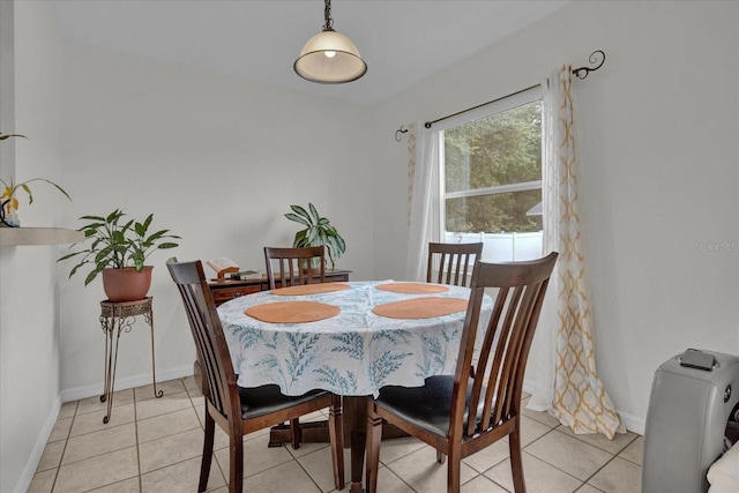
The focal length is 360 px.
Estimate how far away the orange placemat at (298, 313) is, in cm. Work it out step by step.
Edges: (245, 314), (340, 310)
Physical size ≈ 38.2 cm
Apparent size = sqrt((340 - 245)^2 + (314 - 310)^2) = 95 px
Distance from the camera = focal length * physical size / apparent size = 360 * 38.2 / 95 = 144.8 cm
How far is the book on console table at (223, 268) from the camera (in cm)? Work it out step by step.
Edges: (208, 266), (239, 266)
Physical size ≈ 23.7 cm
Apparent size = 239 - 208 = 31 px
Distance from the camera = focal length * physical size / apparent size = 360 * 23.7 / 31 = 275.2 cm
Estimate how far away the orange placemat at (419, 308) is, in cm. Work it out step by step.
Edges: (372, 313), (468, 304)
Physical size ≈ 39.1 cm
Apparent size = sqrt((468 - 372)^2 + (313 - 304)^2) = 96 px
Distance from the camera = focal length * physical size / apparent size = 360 * 39.1 / 96 = 146.6 cm
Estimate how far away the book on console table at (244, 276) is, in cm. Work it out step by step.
Edges: (229, 277), (263, 274)
Physical size ≈ 26.2 cm
Apparent size = sqrt((263 - 229)^2 + (277 - 274)^2) = 34 px
Distance from the camera = focal length * physical size / apparent size = 360 * 26.2 / 34 = 277.4 cm
